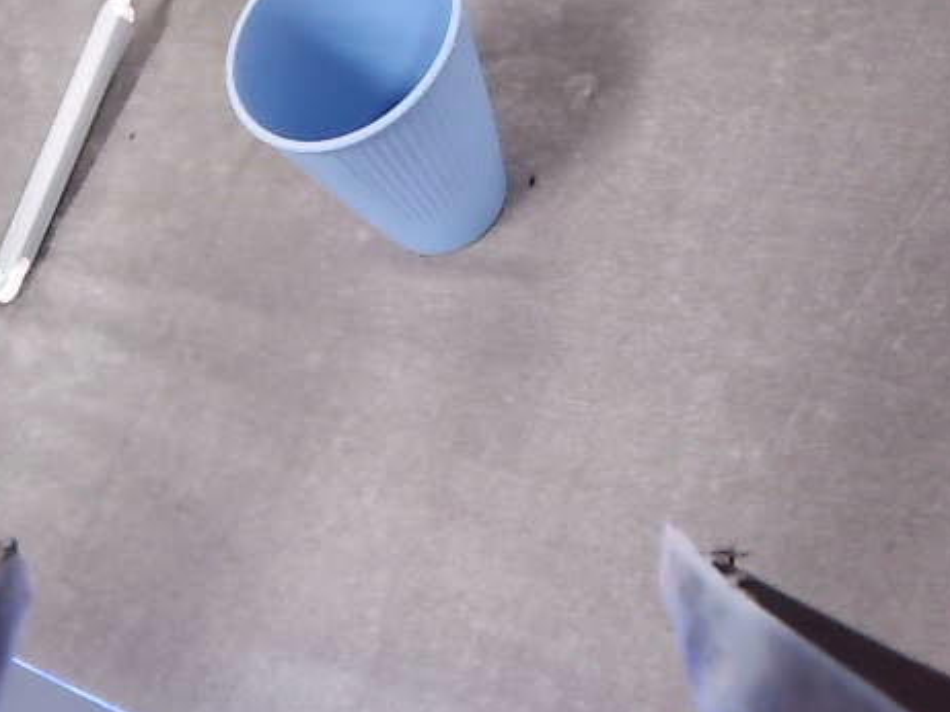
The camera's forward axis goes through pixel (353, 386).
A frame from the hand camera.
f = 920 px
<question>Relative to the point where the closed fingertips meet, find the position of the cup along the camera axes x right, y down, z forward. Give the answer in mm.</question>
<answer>[0, -151, 222]</answer>
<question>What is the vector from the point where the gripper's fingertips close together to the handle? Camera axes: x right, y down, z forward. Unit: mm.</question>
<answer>[-123, -206, 342]</answer>
